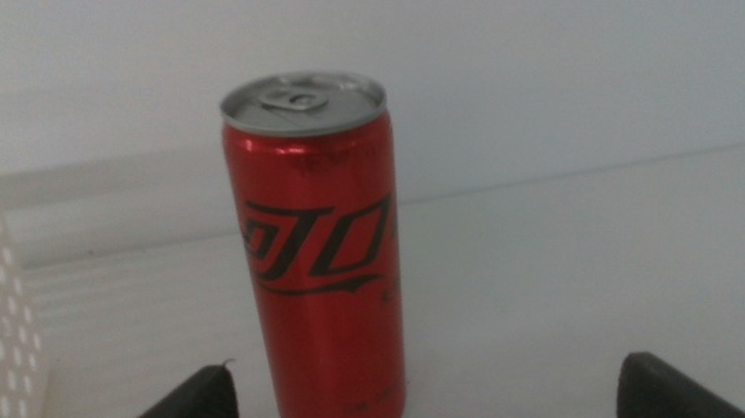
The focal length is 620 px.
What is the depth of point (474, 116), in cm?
44.0
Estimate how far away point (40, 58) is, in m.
0.343
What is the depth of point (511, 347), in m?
0.318
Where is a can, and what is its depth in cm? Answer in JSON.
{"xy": [316, 260], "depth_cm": 20.0}
